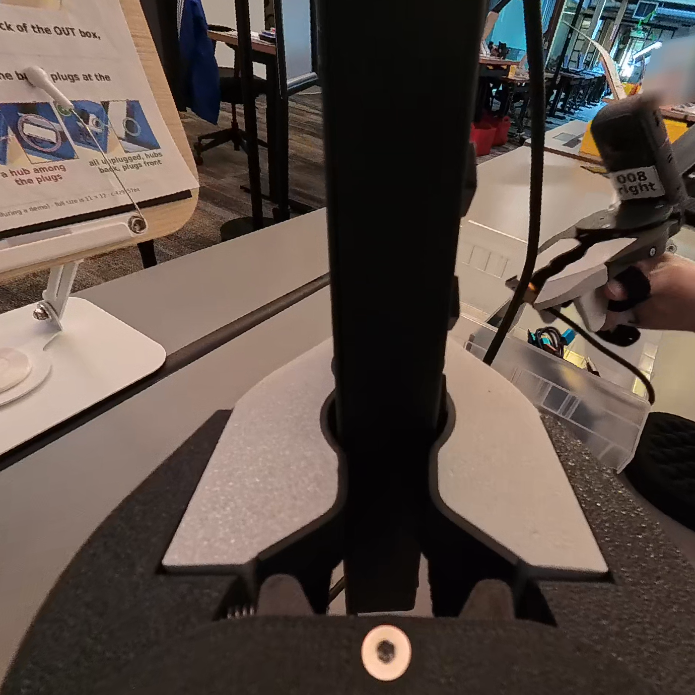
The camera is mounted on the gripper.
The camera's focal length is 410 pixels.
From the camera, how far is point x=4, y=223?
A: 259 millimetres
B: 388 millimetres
A
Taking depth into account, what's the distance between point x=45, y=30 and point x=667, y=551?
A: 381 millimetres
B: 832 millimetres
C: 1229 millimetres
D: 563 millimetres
A
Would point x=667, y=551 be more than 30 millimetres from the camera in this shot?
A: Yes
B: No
A
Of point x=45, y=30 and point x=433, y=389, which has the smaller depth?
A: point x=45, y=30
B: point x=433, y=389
B
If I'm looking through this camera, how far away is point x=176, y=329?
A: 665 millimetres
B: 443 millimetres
B
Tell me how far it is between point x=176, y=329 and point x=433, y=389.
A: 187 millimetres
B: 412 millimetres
B
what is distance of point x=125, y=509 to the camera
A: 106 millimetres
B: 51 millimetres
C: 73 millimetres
C
